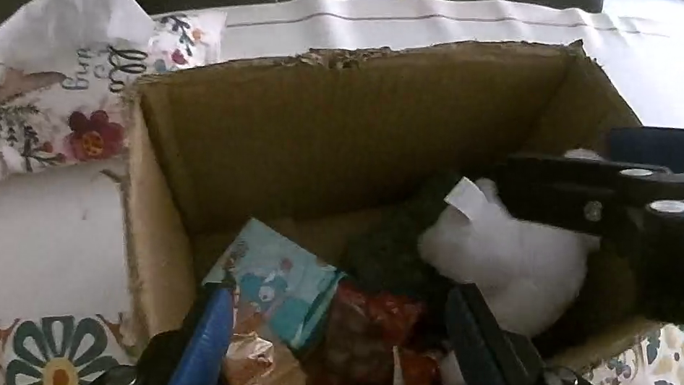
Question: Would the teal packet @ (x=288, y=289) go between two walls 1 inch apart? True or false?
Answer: False.

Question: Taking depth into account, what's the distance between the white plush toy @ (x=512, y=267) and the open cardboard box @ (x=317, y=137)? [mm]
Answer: Roughly 118 millimetres.

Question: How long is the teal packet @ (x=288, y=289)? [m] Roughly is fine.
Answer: Best guess, 0.07 metres.

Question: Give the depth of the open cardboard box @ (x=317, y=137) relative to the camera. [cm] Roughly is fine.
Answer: Looks like 22 centimetres.

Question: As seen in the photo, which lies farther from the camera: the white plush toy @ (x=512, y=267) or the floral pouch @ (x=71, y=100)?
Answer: The more distant is the floral pouch.

